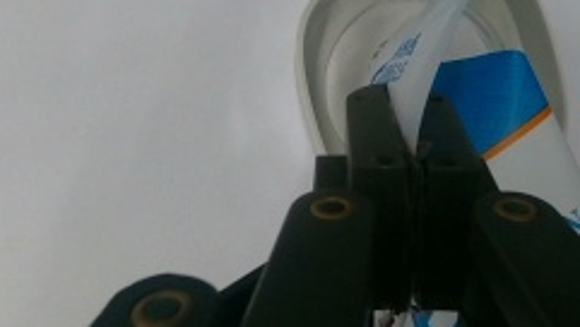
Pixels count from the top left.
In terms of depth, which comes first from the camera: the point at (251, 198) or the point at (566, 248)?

The point at (566, 248)

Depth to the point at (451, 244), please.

Around 3.4 in

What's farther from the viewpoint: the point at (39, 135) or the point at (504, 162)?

The point at (39, 135)

